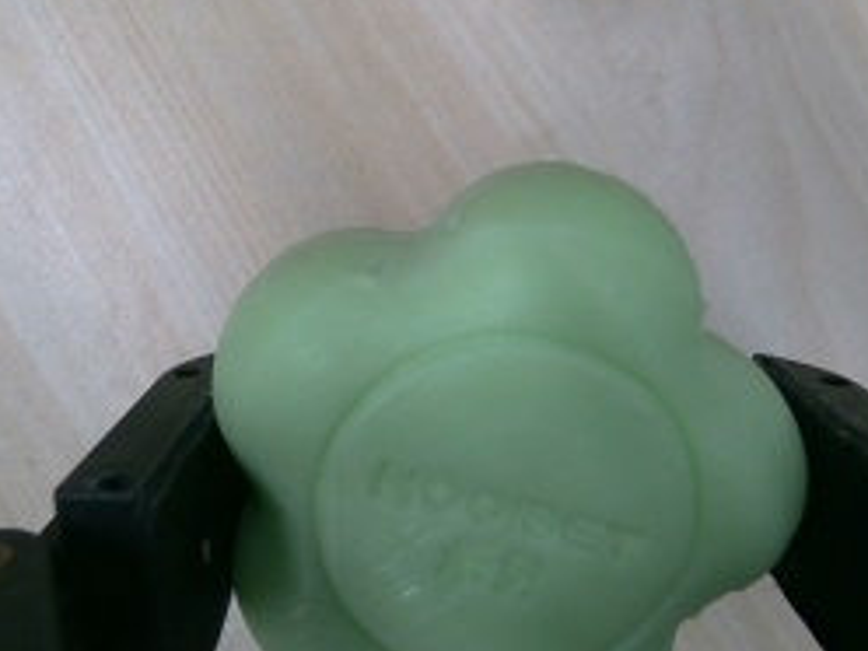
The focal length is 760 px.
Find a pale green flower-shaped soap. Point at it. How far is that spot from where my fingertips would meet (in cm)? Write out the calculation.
Where the fingertips would meet: pixel (482, 386), depth ≈ 11.2 cm
Pale green flower-shaped soap: pixel (519, 453), depth ≈ 6.7 cm
Ahead = object depth - fingertip depth = 6.7 - 11.2 = -4.5 cm
Right of the fingertips ≈ 0.0 cm
Down from the fingertips ≈ 0.3 cm
Straight-line distance = √(ahead² + right² + down²) = √((-4.5)² + 0.0² + 0.3²) = 4.5 cm
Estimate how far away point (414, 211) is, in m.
0.15
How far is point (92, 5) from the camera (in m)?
0.15
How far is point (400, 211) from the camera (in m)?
0.15
